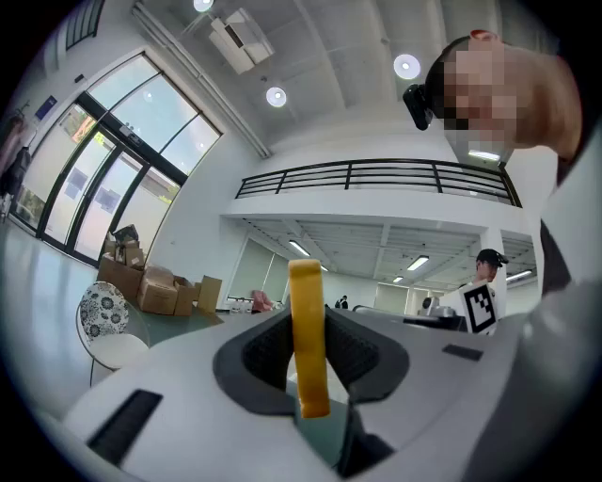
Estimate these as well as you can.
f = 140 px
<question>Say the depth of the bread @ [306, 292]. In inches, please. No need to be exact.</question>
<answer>It's about 4 inches away.</answer>
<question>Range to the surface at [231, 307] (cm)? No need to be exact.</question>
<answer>The surface at [231, 307] sits about 386 centimeters away.</answer>
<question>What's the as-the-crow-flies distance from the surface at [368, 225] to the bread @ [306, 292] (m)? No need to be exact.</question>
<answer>Somewhere around 2.68 meters.</answer>
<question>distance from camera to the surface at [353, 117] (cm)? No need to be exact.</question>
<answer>Roughly 303 centimeters.</answer>
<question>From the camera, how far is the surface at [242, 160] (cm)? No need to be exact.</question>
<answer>About 387 centimeters from the camera.</answer>
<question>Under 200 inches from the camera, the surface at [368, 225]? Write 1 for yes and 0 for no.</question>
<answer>1</answer>
